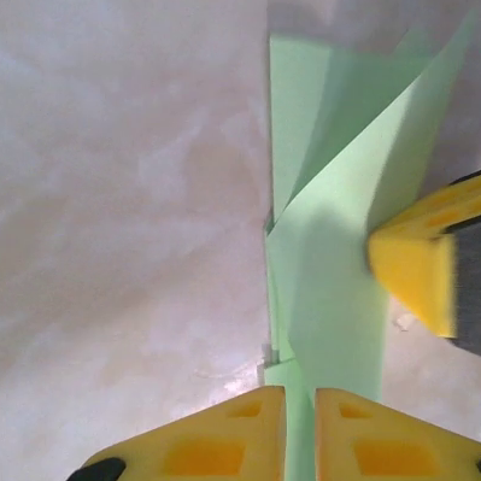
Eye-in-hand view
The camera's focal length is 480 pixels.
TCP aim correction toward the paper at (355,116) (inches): right: 0.7 / up: 1.5
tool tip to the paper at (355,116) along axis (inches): 3.6
